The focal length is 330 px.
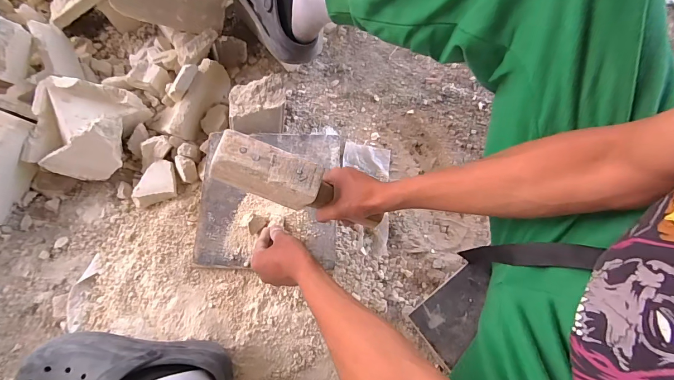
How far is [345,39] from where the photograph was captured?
77.3cm

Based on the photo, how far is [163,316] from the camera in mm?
527

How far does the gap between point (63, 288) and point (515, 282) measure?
2.356 ft

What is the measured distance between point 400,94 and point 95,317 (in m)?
0.710

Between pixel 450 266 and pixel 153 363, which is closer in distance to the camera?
pixel 153 363

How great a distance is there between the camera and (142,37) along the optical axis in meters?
0.769

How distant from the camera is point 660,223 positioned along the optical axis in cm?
24.2

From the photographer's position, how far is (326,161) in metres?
0.614

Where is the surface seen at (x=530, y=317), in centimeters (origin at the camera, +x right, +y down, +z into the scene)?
(19.5, 12.8, 33.5)

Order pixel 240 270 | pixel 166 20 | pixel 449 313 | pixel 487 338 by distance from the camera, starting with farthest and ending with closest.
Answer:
pixel 166 20, pixel 240 270, pixel 449 313, pixel 487 338

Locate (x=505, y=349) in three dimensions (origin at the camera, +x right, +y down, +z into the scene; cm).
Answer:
(16.9, 16.0, 33.5)

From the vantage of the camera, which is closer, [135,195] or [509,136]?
[509,136]

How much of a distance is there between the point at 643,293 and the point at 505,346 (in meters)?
0.138

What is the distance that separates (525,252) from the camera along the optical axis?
36.8 centimetres

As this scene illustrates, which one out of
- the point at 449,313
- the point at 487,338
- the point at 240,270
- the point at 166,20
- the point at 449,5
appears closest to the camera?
the point at 487,338

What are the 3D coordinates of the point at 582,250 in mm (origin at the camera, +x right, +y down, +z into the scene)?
(245, 60, 333)

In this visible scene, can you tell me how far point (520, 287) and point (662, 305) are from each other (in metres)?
0.136

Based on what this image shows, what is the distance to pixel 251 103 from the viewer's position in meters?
0.629

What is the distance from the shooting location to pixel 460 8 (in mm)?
415

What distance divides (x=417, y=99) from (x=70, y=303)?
0.756 m

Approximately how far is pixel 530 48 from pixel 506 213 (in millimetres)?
180

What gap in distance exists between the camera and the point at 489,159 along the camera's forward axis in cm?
37.2

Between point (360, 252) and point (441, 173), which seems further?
point (360, 252)
